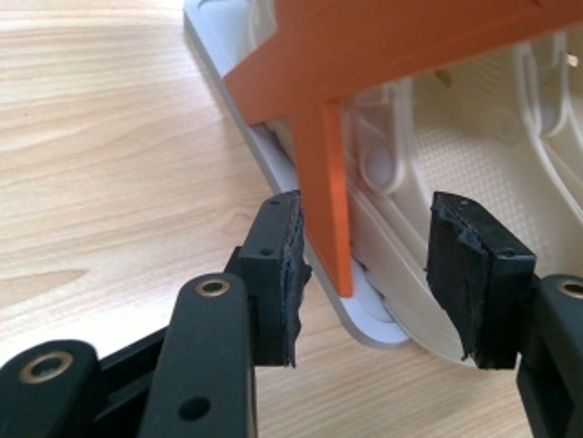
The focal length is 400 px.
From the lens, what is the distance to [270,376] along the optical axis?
0.574 feet

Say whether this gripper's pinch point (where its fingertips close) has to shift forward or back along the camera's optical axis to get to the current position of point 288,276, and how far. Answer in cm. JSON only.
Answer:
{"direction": "back", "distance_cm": 2.3}

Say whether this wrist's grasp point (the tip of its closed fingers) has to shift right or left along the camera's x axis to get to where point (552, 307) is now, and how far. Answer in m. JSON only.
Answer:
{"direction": "right", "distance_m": 0.024}

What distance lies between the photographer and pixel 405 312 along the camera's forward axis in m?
0.170

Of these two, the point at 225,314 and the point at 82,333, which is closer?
the point at 225,314

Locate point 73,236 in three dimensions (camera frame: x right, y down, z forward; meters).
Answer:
(-0.100, 0.008, 0.193)

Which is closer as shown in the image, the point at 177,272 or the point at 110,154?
the point at 177,272

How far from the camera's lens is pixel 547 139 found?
184 mm

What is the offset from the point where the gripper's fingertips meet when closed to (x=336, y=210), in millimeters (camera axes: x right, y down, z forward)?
(-2, -5, 50)

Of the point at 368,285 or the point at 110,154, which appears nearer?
the point at 368,285

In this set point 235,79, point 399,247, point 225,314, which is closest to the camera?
point 225,314

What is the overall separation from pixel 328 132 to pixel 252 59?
0.064m

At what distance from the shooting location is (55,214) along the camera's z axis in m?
0.197

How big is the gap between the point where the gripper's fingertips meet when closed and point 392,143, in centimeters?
5.2

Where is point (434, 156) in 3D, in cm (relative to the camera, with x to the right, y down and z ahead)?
(7.2, -3.2, 19.4)

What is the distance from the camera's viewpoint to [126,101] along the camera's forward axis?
23.4 cm

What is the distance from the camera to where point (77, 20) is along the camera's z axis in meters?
0.256

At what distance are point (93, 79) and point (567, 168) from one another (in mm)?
260

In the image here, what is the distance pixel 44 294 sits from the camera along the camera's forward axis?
179mm

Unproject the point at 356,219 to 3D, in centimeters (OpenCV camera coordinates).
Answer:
(3.0, 0.0, 17.8)

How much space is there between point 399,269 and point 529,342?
8.9cm

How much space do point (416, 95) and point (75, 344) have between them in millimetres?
204

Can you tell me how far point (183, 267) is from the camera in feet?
0.633

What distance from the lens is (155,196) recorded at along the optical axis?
208mm

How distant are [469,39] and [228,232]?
0.149 meters

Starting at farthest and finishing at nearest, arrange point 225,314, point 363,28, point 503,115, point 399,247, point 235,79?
point 235,79 > point 503,115 > point 399,247 > point 363,28 > point 225,314

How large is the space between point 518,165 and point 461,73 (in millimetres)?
59
